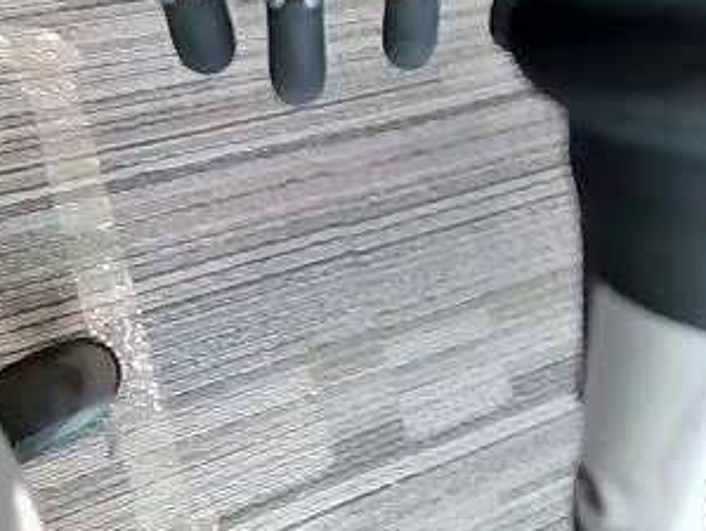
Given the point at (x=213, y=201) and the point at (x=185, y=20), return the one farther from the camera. The point at (x=213, y=201) is further.
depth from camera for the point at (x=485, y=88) Around 679 millimetres.
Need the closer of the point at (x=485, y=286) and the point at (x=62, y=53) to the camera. That's the point at (x=62, y=53).
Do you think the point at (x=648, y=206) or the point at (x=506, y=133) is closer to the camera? It's the point at (x=648, y=206).
